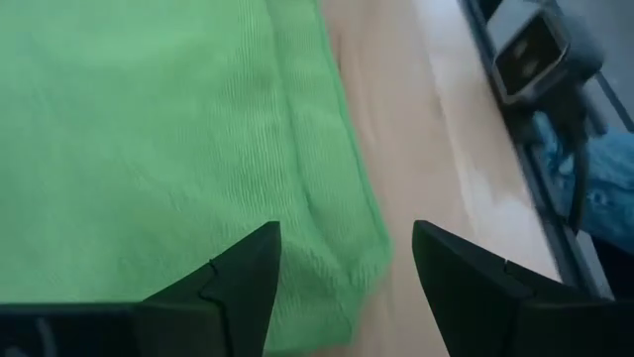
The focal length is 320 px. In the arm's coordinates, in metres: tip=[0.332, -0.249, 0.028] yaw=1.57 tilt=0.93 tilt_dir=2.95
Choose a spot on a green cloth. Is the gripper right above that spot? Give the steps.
Green cloth: pixel (176, 134)
Where the gripper would land: (330, 259)
Offset right in the image ~ -0.072 m
Offset up in the image ~ 0.056 m
Image right, in the arm's axes = (cos(yaw), sin(yaw)) = (cos(1.57), sin(1.57)) = (0.001, 1.000)
Image up, in the arm's axes = (-sin(yaw), cos(yaw)) = (-1.000, 0.001)
Move = offset right * image right + offset up * image up = -0.072 * (0.001, 1.000) + 0.056 * (-1.000, 0.001) = (-0.056, -0.072) m
Target = tip + move = (0.332, -0.249) + (-0.056, -0.072) = (0.276, -0.321) m
Length of the move = sqrt((-0.056)**2 + (-0.072)**2) = 0.091 m
Lined up (within 0.02 m)? 0.091 >= 0.02, so no
